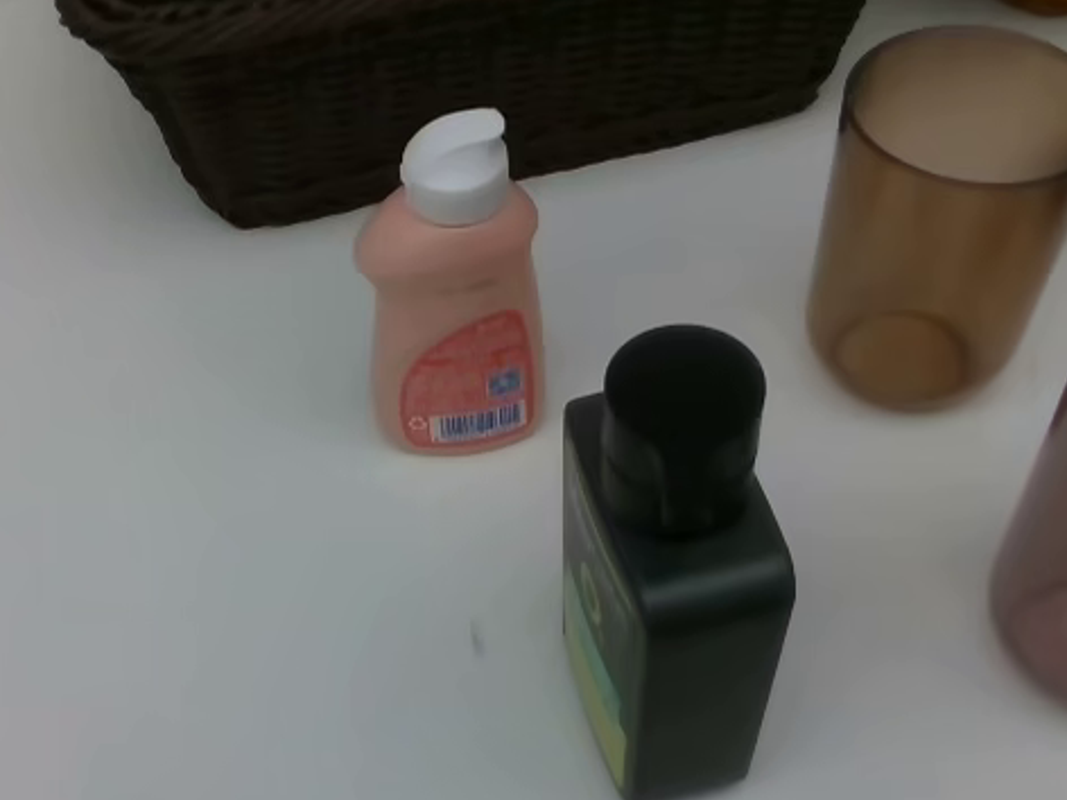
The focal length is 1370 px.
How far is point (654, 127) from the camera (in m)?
0.523
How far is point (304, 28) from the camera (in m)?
0.433
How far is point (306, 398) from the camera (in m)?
0.472
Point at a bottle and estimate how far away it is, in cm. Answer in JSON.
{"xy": [677, 554], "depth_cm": 28.9}
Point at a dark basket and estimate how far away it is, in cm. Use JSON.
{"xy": [290, 96], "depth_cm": 46.6}
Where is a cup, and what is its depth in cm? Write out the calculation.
Position in the image: (973, 125)
Edges: (927, 407), (991, 28)
Size in pixels = √((991 − 927)² + (407 − 28)²) = 384 px
Real size ≈ 11.2 cm
Distance from the camera = focal length × real size / size in pixels = 1370 × 11.2 / 384 = 40.0 cm
